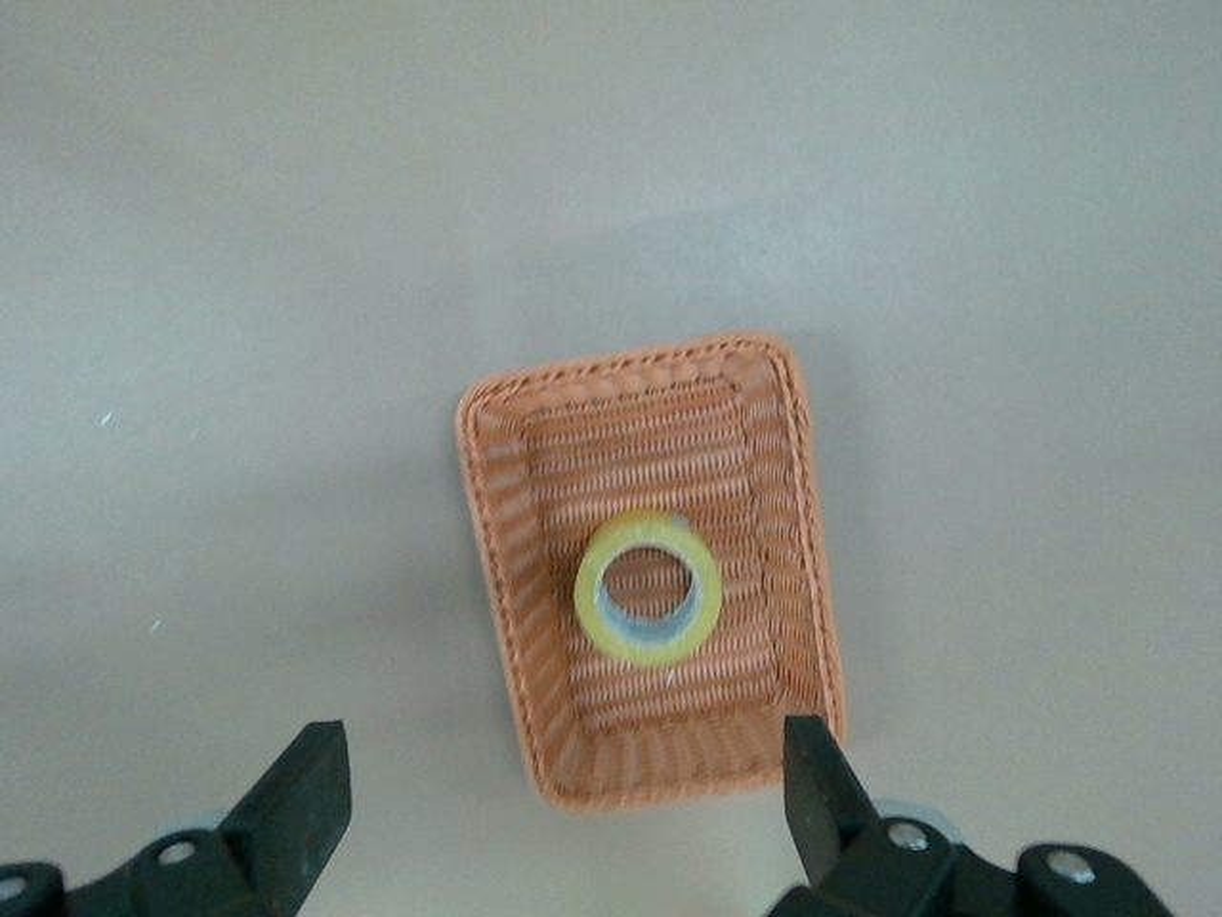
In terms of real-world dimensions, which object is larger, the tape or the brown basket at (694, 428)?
brown basket

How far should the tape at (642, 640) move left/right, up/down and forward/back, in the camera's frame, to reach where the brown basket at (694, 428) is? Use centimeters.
right 3.9, up 16.3, back 0.5

